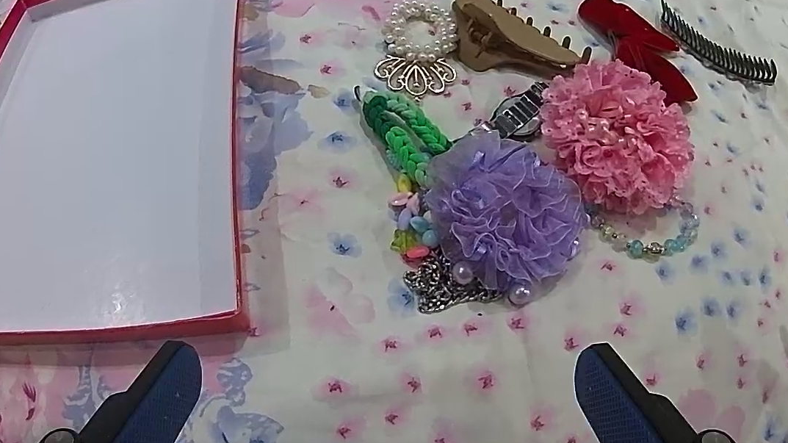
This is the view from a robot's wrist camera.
Planning a pinch grasp on the purple frilly flower at pixel (509, 214): how wide is it? Roughly is fine. Don't use digits.
Eight centimetres.
